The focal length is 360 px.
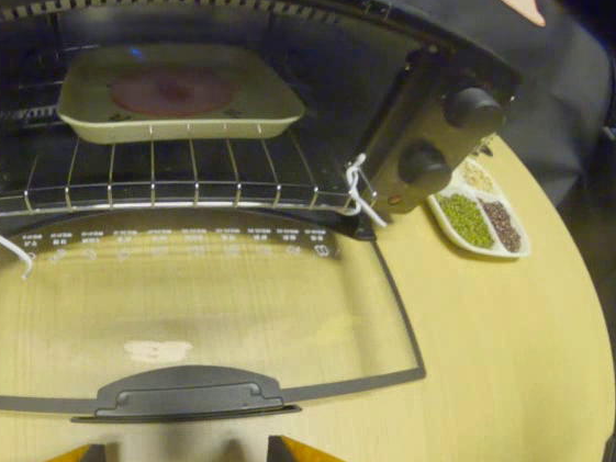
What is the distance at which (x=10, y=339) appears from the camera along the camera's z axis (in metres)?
0.134

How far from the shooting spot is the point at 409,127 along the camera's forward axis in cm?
20.5

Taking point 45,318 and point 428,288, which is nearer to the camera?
point 45,318

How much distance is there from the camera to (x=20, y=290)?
156 mm

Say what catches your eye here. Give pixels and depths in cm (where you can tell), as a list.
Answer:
- glass door (177, 314)
- square cream tray (177, 100): 20.5 cm
- wire rack (160, 182)

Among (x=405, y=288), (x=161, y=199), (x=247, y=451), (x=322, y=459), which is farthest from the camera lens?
(x=405, y=288)

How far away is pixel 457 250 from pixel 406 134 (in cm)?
15.9

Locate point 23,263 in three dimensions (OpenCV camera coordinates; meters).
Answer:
(-0.176, 0.017, 0.167)

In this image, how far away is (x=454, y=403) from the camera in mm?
214

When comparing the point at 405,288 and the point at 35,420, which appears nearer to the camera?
the point at 35,420

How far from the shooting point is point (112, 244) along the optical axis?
0.660 ft

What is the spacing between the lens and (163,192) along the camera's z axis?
186 millimetres

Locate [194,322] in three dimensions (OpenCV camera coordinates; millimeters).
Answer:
(-63, 59, 185)

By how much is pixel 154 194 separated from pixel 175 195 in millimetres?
12

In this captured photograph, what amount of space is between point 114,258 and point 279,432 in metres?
0.157

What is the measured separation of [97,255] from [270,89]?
180 mm

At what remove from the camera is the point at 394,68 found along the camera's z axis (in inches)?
7.22

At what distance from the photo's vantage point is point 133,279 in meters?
0.191
